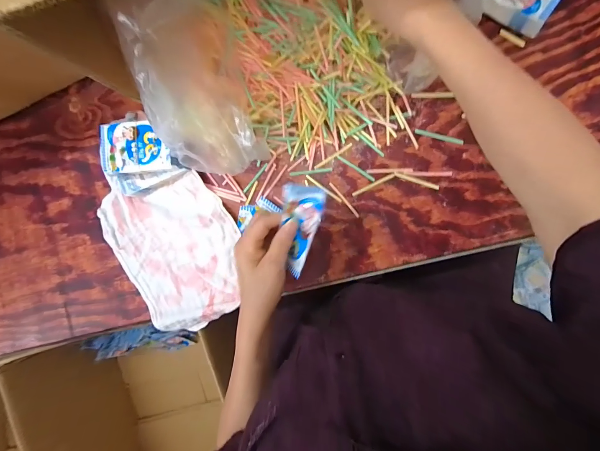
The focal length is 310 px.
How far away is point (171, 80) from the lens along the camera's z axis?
0.354m

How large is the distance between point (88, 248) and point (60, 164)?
0.146 m

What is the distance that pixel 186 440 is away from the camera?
821mm

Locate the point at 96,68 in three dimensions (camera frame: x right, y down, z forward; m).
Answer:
(-0.216, -0.166, 0.329)

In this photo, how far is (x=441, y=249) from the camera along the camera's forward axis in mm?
429

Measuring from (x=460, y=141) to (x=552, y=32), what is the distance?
0.557 feet

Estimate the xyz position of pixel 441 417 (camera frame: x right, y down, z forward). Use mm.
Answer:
(101, 136, 220)

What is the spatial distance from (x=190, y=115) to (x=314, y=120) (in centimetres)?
16.0

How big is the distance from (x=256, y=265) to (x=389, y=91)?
295mm

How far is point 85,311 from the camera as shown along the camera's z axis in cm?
52.6

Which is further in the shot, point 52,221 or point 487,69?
point 52,221

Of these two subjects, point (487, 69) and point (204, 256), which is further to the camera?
point (204, 256)

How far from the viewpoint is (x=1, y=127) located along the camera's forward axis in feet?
1.674

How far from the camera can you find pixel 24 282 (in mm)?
527

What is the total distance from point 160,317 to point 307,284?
244 mm

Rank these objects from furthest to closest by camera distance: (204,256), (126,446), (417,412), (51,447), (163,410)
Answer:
1. (163,410)
2. (126,446)
3. (51,447)
4. (204,256)
5. (417,412)

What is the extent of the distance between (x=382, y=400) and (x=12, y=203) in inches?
25.19

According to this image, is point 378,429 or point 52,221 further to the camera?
point 52,221

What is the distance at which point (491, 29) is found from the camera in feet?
1.292

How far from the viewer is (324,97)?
0.413 m

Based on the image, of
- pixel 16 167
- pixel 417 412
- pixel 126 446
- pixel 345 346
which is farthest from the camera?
pixel 126 446

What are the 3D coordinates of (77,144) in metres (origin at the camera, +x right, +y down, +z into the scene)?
(-0.360, -0.130, 0.501)

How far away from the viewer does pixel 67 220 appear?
51.1 cm
